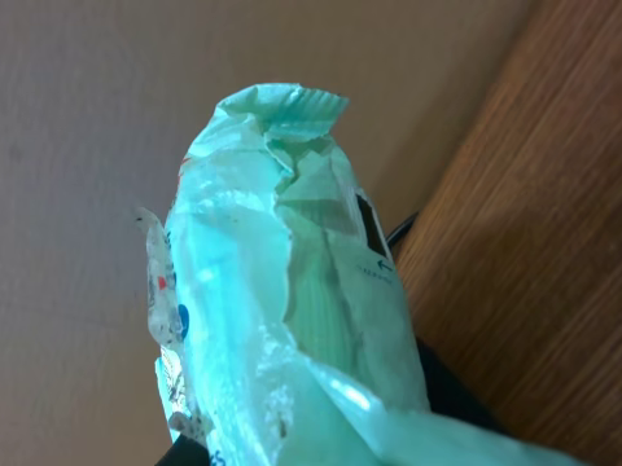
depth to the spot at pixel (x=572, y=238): 17 cm
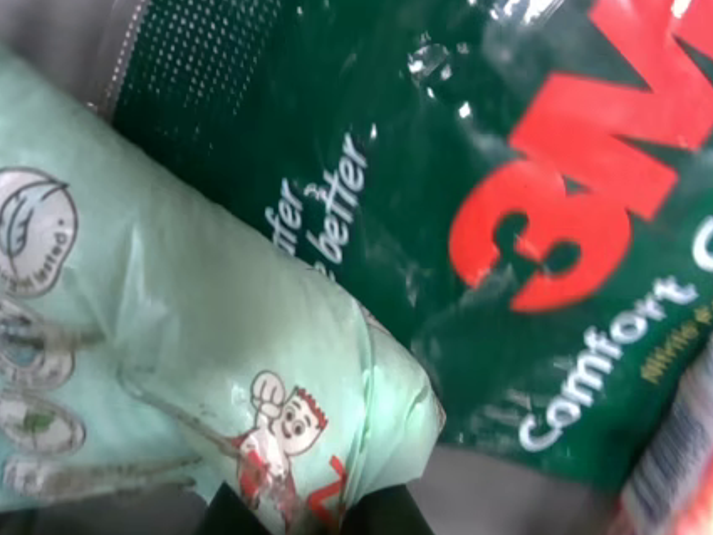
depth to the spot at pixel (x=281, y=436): 7 cm
